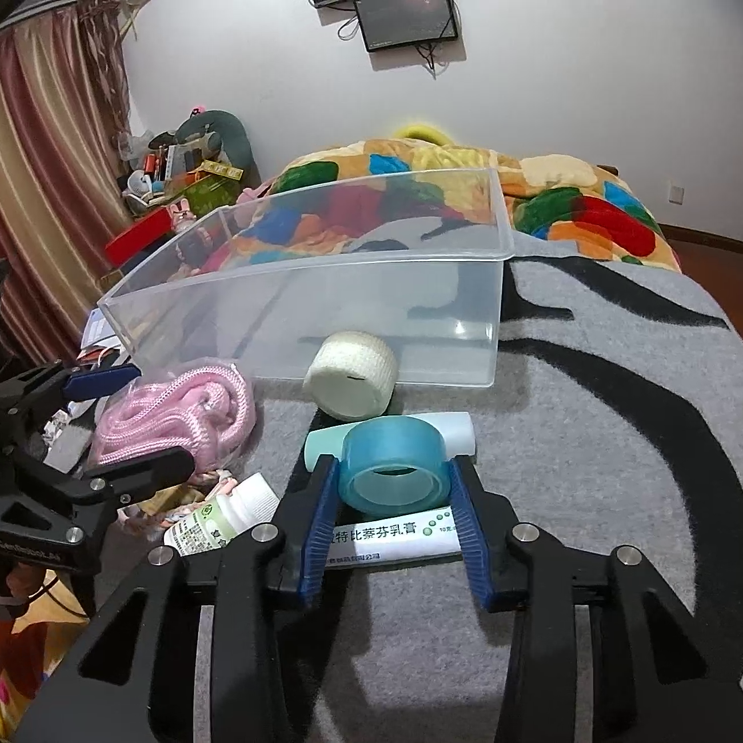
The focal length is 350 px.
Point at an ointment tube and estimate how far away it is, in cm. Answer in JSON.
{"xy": [392, 540], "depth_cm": 10.9}
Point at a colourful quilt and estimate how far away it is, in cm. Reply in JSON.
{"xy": [512, 195], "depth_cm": 64.4}
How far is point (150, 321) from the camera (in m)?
0.18
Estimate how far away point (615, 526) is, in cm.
10.4
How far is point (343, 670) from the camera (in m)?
0.09
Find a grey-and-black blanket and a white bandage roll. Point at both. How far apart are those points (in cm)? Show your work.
Grey-and-black blanket: pixel (598, 458), depth ≈ 12.6 cm
White bandage roll: pixel (352, 380), depth ≈ 14.5 cm
Offset across the image ≈ 10.7 cm
Depth offset = 14.5 - 12.6 = 1.9 cm
Distance = √(offset across the image² + depth offset²) = √(10.7² + 1.9²) = 10.9 cm
